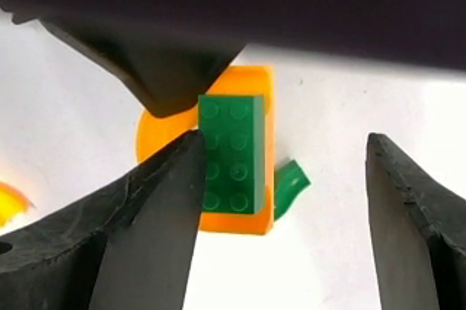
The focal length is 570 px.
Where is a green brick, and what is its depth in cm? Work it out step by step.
Pixel: (230, 121)
Opposite edges: (231, 96), (231, 213)
Size in pixels = 213 - 96 = 117 px
Real size ≈ 3.2 cm
Depth = focal length * real size / size in pixels = 570 * 3.2 / 117 = 15.6 cm
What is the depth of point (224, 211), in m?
0.16
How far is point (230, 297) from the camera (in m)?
0.37
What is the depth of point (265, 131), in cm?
16.2
